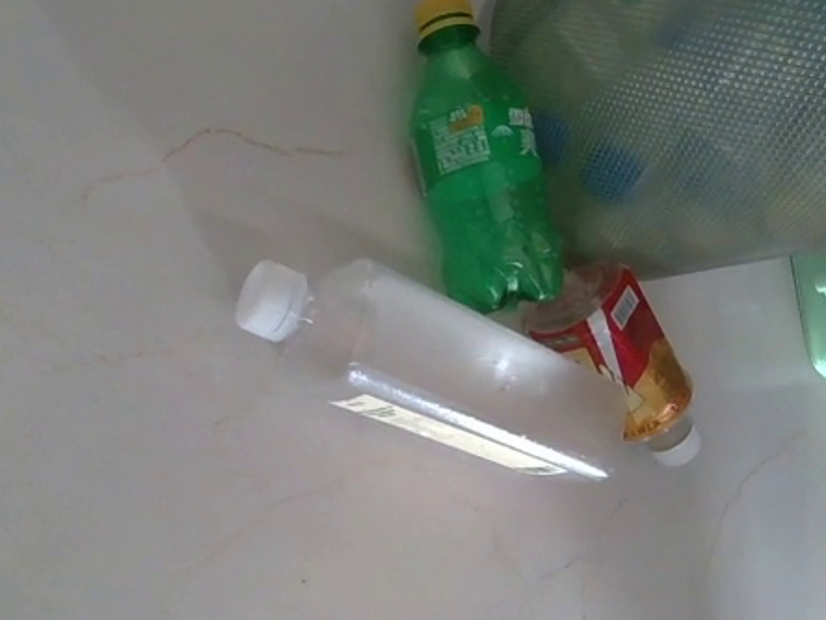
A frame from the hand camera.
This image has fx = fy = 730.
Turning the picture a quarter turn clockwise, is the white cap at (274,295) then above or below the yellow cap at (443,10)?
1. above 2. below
1.
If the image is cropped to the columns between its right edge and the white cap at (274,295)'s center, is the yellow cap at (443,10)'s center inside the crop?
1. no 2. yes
2.
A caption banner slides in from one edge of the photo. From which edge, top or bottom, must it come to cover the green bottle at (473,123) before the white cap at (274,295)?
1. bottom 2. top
2.
